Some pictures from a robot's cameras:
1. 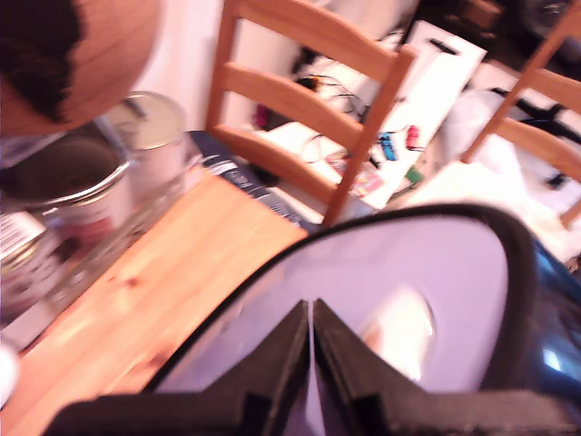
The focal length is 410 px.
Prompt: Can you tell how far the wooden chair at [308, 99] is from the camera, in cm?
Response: 74.6

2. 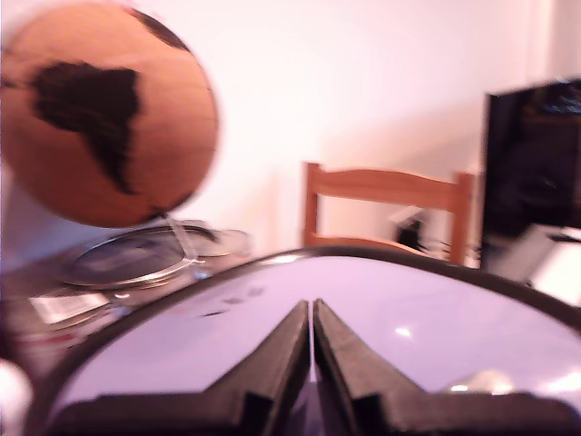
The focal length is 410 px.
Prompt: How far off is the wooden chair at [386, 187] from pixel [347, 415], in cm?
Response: 70.3

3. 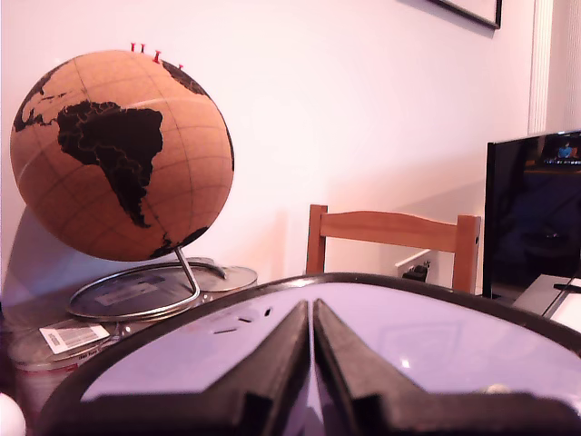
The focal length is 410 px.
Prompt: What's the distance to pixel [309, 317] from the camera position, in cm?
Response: 11.8

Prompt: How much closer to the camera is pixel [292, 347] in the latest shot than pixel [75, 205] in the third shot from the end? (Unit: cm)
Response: 30.4

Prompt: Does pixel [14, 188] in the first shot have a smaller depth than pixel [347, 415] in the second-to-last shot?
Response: Nope

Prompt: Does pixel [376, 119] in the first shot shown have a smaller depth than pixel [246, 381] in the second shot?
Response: Nope

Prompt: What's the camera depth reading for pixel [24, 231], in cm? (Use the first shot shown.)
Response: 37.2

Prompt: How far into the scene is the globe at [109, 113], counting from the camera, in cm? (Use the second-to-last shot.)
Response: 36.7

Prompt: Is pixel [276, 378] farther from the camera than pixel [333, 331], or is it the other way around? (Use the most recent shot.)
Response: pixel [333, 331]

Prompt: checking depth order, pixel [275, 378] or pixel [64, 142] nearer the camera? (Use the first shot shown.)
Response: pixel [275, 378]

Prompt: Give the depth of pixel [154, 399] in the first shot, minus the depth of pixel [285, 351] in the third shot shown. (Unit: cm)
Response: -3.8

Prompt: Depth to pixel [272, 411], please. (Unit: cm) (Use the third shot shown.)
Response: 7.4

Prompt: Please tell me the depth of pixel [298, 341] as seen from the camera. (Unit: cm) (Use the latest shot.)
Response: 10.2

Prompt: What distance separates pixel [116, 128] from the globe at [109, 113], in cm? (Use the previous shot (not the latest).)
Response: 1.3

